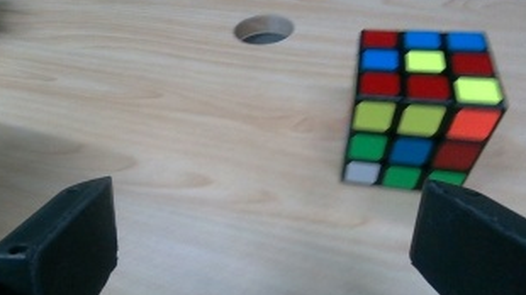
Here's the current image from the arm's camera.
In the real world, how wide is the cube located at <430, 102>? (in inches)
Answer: 2.2 in
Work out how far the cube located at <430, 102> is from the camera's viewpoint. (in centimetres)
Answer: 14.9 cm
